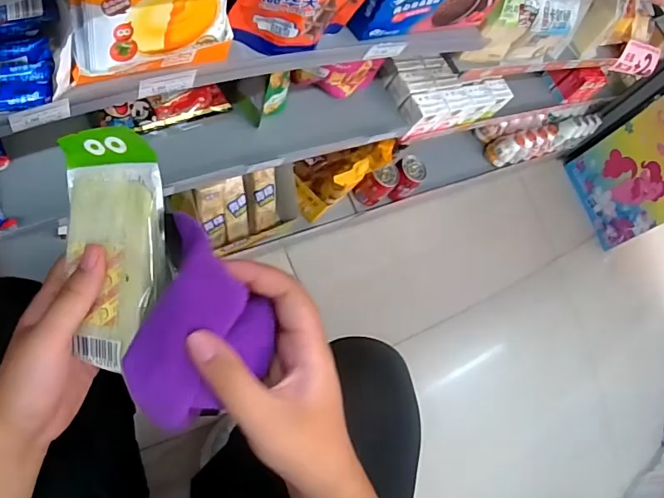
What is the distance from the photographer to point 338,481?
29.6cm

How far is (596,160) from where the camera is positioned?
1531mm

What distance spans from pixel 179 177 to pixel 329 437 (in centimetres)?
42.8

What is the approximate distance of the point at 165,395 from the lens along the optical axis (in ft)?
0.868

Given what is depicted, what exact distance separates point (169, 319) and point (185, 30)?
0.259 metres

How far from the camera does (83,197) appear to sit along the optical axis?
288 mm

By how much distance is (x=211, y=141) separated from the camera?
2.128 feet

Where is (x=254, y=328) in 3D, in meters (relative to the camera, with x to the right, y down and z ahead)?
(-0.045, 0.046, 0.294)

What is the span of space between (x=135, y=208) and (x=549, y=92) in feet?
3.713

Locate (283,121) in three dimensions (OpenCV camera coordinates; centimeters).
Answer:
(-6.5, -18.3, 72.0)

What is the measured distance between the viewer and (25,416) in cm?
24.9

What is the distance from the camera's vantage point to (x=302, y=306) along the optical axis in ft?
0.981

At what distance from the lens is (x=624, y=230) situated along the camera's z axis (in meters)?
1.522

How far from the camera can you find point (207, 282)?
275mm

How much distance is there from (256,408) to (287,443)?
0.030m

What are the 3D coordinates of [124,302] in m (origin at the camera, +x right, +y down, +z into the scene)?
(-0.121, 0.032, 0.279)
